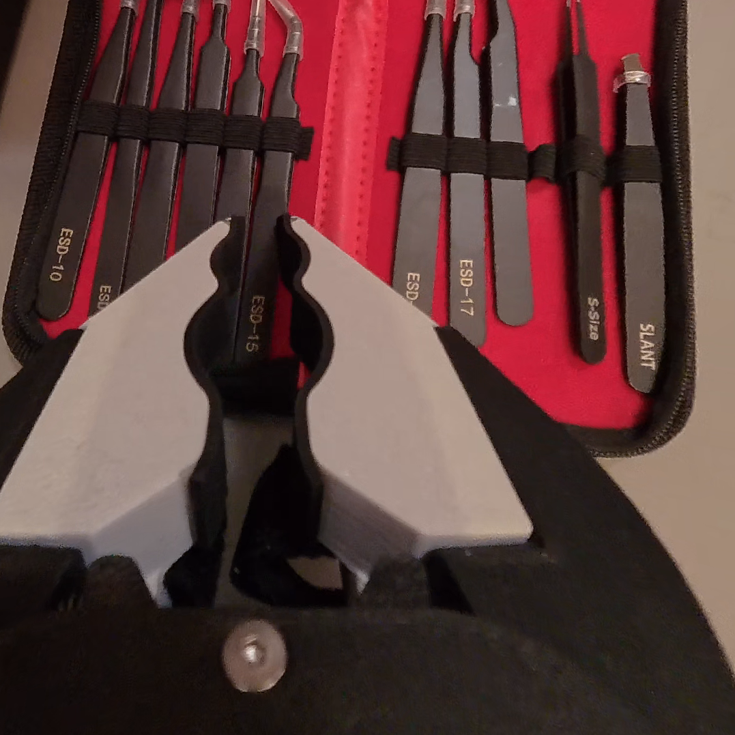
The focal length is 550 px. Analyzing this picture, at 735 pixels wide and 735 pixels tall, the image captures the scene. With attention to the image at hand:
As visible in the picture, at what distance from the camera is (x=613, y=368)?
0.532 ft

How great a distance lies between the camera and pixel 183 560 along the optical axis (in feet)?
0.492

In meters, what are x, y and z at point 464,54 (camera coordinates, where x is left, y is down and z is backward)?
(-0.028, -0.093, -0.157)

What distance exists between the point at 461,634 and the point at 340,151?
5.13 inches

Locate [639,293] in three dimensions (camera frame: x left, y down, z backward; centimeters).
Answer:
(-6.9, -2.2, -16.1)

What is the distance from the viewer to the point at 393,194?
0.157m

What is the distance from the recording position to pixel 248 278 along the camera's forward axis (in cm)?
14.8

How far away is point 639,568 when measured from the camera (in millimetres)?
72

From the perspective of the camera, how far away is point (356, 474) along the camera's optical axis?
74 millimetres

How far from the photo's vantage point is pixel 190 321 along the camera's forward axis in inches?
3.59

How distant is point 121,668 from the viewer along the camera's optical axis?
5.0cm

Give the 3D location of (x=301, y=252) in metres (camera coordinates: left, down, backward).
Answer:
(0.015, -0.025, -0.114)

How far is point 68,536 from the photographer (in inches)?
2.41
